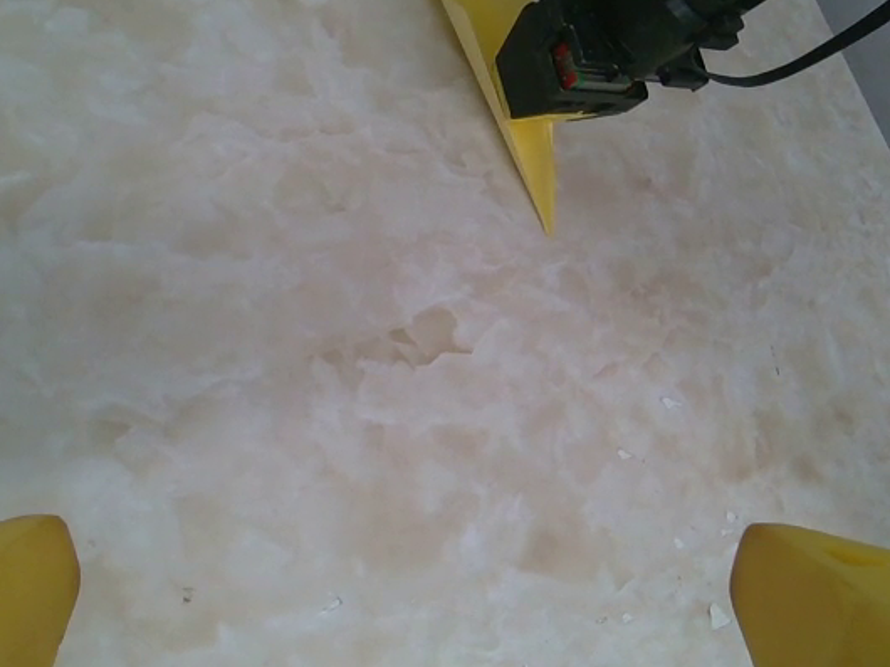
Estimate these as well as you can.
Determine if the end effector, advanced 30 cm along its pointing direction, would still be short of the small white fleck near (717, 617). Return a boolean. false
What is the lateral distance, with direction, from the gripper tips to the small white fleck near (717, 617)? 6.6 in right
